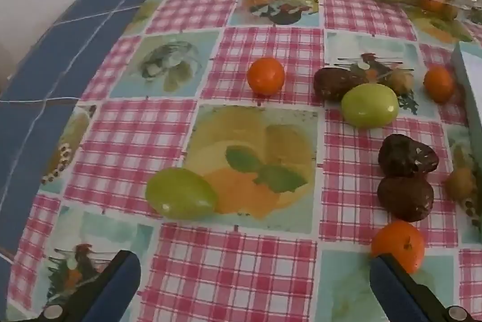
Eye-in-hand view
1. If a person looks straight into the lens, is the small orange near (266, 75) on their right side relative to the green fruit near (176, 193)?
No
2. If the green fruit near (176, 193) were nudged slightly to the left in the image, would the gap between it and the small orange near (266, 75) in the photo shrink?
No
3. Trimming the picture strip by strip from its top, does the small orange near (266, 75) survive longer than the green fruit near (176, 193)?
No
